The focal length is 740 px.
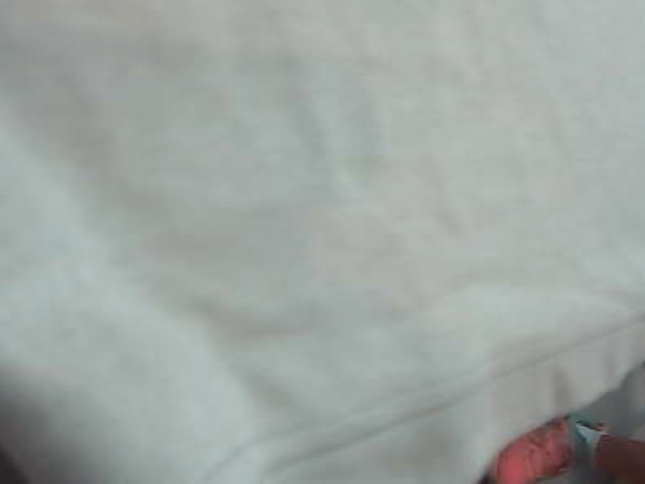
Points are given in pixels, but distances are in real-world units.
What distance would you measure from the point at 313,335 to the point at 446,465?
4.7 centimetres

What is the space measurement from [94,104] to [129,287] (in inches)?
1.05

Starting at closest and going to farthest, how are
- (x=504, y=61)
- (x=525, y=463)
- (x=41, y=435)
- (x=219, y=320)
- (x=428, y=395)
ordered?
(x=41, y=435) → (x=219, y=320) → (x=428, y=395) → (x=504, y=61) → (x=525, y=463)

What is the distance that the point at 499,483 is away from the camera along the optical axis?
144.1 centimetres

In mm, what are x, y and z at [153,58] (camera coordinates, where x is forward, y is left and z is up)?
(114, 26, 28)

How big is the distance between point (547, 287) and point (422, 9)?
82 millimetres

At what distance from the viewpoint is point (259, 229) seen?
0.421 ft

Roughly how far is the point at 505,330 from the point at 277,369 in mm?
75

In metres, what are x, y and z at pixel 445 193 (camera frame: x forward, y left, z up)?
(0.169, -0.028, 0.011)

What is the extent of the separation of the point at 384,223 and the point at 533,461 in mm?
1471

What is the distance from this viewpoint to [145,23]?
0.113 meters

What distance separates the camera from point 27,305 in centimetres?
9.6

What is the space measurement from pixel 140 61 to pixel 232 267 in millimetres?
35

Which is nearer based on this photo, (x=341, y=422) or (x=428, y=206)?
(x=341, y=422)

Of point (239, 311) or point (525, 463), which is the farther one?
point (525, 463)

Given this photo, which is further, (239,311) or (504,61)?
(504,61)

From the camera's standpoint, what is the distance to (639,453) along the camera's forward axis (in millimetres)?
1459

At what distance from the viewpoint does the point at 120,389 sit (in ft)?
0.340

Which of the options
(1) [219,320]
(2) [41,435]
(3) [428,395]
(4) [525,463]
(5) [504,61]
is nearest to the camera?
(2) [41,435]

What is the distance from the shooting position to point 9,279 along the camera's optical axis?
0.095 m

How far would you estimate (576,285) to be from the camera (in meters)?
0.212

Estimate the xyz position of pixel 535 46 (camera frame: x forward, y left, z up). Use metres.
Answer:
(0.202, -0.057, 0.053)

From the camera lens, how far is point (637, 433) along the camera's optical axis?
1.837 metres
